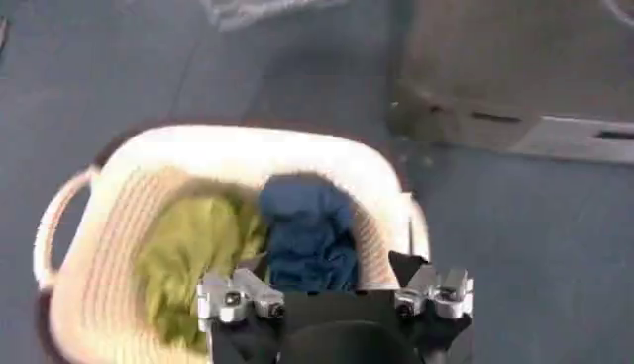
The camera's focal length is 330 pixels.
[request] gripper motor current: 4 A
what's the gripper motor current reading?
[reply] 4 A
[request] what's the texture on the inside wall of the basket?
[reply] It has ridged lines running around it, like coiled rope.
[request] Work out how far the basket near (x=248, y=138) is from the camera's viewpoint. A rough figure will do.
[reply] 461mm
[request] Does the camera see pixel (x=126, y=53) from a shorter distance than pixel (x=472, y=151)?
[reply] nope
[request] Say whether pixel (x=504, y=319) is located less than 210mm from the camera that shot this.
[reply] nope
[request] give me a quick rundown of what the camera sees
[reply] A pale basket with dark trim sits on a dark blue-grey surface, holding a yellow-green cloth and a navy blue one. The gripper is at the bottom edge of the view, over the basket. A brownish-grey boxy object is at the upper right, and a bit of something clear or whitish shows at the top.
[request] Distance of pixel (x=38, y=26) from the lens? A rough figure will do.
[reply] 875mm
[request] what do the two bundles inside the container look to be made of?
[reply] Soft fabric, like clothing
